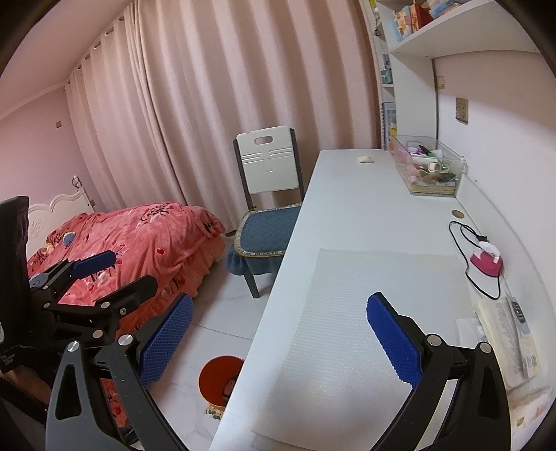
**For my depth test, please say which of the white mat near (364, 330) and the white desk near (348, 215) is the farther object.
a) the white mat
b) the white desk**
b)

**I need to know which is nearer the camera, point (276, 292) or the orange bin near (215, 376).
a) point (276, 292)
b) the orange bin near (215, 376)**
a)

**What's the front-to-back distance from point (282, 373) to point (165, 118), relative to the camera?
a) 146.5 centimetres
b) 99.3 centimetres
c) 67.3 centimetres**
b)

